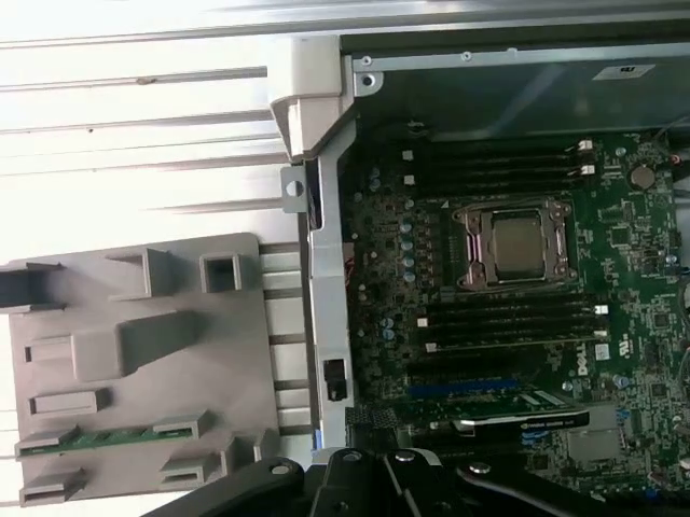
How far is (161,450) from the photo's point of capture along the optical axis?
14.06 inches

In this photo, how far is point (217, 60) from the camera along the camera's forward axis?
37.8 centimetres

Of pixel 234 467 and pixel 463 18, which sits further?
pixel 463 18

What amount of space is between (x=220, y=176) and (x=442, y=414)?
26.6 centimetres

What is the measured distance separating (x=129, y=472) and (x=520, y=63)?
1.351 feet

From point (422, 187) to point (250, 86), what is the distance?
0.176 m

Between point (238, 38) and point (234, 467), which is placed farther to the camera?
point (238, 38)

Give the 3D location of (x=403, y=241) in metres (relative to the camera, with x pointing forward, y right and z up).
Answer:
(0.352, 0.050, 0.019)

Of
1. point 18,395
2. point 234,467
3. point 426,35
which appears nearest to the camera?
point 426,35

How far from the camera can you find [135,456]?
356 millimetres

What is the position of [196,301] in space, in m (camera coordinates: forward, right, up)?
(0.362, -0.124, -0.031)

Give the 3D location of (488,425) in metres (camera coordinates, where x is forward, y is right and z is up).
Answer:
(0.285, 0.098, -0.108)

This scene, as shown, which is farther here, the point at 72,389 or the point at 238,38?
the point at 238,38

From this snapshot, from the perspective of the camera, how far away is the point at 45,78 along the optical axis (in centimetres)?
37.5

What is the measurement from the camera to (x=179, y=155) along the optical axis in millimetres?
375

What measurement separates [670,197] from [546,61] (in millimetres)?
238

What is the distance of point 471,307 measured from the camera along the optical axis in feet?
1.161

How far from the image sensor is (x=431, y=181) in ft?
1.177

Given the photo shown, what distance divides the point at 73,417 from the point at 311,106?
32.8cm

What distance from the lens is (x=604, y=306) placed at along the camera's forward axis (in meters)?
0.341

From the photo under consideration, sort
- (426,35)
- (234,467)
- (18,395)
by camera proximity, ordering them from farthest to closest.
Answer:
1. (18,395)
2. (234,467)
3. (426,35)

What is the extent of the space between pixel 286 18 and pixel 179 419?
358mm

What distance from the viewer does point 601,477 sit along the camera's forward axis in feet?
1.162
